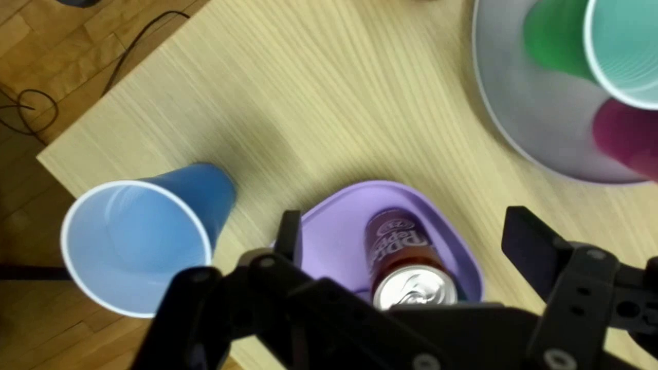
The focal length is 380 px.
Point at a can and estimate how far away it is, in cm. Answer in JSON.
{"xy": [409, 275], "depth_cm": 24.5}
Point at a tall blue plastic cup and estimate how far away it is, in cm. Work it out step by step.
Pixel: (142, 226)
Edge pixels: (81, 289), (214, 166)
Size in pixels = sqrt((214 - 81)^2 + (289 - 166)^2) = 181 px
Actual size: about 13.1 cm
Distance = focal length * actual size / size in pixels = 380 * 13.1 / 181 = 27.5 cm
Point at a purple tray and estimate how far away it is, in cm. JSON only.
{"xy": [334, 222], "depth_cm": 34.8}
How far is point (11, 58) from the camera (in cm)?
102.8
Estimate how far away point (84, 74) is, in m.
1.033
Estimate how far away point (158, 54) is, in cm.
31.1
